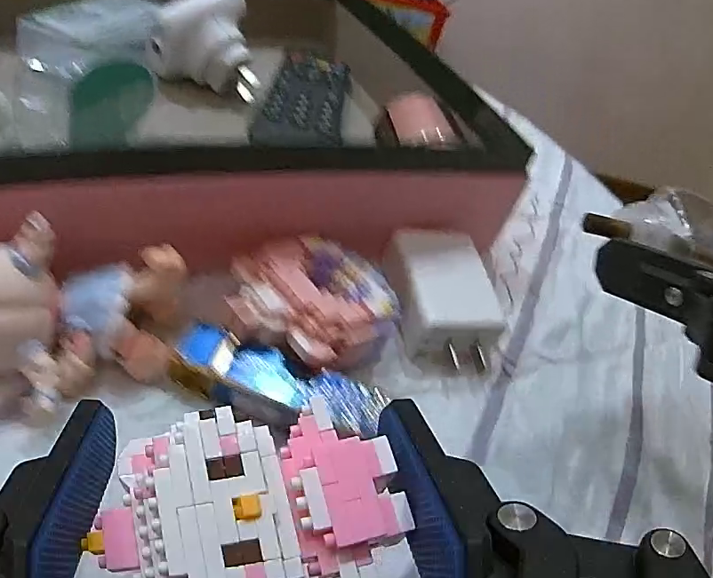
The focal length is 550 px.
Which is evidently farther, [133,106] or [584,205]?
[584,205]

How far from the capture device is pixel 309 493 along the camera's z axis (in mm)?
87

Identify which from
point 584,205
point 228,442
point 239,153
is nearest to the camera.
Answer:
point 228,442

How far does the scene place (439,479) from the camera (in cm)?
8.8

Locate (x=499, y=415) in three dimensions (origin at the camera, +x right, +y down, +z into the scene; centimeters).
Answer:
(5.6, 4.7, 20.1)

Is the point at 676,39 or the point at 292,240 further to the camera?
the point at 676,39

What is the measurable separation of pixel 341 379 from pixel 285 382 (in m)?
0.019

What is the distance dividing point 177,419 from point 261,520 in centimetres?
8.5

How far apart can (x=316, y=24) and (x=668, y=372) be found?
328mm

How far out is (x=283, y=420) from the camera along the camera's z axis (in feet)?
0.545

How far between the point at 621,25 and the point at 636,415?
1835 mm

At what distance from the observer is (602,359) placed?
24.1 centimetres

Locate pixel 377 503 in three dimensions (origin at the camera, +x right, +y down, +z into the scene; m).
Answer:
(0.005, 0.036, 0.089)

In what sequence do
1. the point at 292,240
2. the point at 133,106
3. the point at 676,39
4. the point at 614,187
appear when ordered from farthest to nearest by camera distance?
1. the point at 614,187
2. the point at 676,39
3. the point at 133,106
4. the point at 292,240

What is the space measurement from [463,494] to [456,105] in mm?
232

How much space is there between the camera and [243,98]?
291 mm

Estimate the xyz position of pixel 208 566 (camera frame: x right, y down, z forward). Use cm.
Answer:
(-2.2, 4.4, 7.7)

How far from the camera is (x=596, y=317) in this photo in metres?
0.261

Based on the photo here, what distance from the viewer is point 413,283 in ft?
0.690

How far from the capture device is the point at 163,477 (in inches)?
3.40

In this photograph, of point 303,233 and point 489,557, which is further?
point 303,233

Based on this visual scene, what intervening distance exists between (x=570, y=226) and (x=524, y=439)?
0.534 ft

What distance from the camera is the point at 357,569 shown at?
0.084 meters
